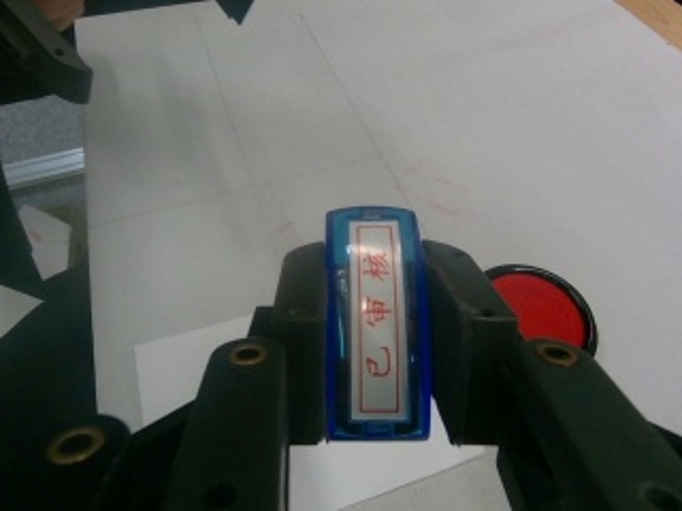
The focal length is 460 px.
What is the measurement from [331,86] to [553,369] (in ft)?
1.122

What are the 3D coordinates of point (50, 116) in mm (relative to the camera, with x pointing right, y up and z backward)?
(-853, 410, -1331)

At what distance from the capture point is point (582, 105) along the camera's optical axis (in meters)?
0.363

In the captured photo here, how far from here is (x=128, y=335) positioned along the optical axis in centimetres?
24.7

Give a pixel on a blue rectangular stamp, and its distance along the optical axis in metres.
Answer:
(376, 352), 0.084 metres

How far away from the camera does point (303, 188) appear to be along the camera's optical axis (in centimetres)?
30.9

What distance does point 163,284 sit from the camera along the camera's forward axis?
0.265m

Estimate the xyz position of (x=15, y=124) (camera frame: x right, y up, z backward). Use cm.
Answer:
(-93.5, 37.7, -130.2)

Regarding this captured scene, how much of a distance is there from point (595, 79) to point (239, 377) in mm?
420

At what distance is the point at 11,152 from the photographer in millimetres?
1243

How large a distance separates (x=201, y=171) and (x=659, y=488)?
0.309 metres

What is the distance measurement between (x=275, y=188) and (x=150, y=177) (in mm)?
87

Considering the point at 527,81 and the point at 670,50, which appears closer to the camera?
the point at 527,81

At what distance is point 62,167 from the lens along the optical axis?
1220mm

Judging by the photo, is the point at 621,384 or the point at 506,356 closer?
the point at 506,356

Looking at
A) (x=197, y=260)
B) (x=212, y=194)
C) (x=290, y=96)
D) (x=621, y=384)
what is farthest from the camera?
(x=290, y=96)

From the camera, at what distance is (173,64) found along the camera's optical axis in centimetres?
38.3

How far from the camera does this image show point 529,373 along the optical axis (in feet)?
0.222
